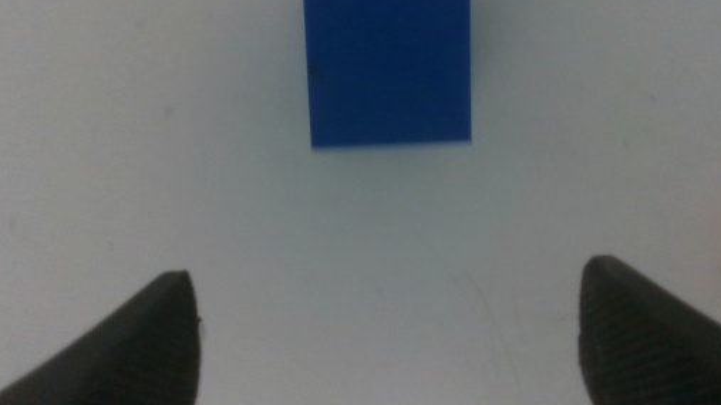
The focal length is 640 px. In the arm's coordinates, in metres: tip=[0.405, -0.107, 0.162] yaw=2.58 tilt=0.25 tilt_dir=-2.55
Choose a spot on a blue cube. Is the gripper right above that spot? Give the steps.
Blue cube: at (386, 23)
Going straight down, the gripper lands at: (351, 184)
Gap right in the picture ≈ 0.009 m
Gap up in the picture ≈ 0.059 m
Picture right, in the arm's axes = (cos(yaw), sin(yaw)) = (cos(2.58), sin(2.58)) = (-0.846, 0.533)
Picture up, in the arm's axes = (-sin(yaw), cos(yaw)) = (-0.533, -0.846)
Move = gap right · picture right + gap up · picture up = 0.009 · (-0.846, 0.533) + 0.059 · (-0.533, -0.846) = (-0.039, -0.045) m
Goal = tip + move = (0.405, -0.107) + (-0.039, -0.045) = (0.366, -0.152) m
Distance to move = √((-0.039)² + (-0.045)²) = 0.060 m
Lined up (within 0.02 m)? 0.060 ≥ 0.02, so no
